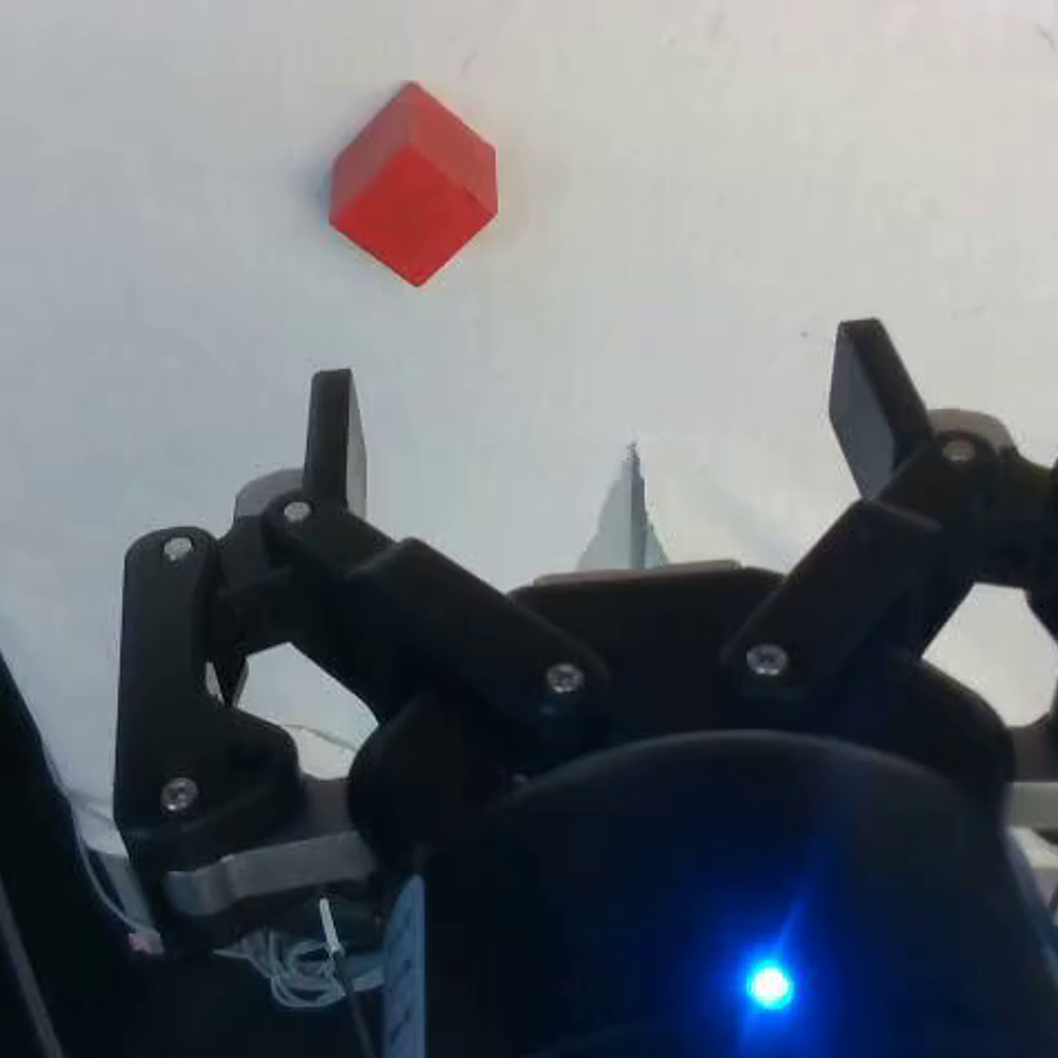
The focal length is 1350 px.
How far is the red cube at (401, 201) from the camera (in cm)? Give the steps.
Real span ≈ 6.7 cm
Edges: (362, 245), (468, 128)
Apparent span = √((468 - 362)² + (245 - 128)²) = 158 px
Distance = focal length × real span / apparent span = 1350 × 6.7 / 158 = 57.2 cm
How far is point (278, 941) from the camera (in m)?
1.081
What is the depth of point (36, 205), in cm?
59.9
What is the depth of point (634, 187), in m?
0.587
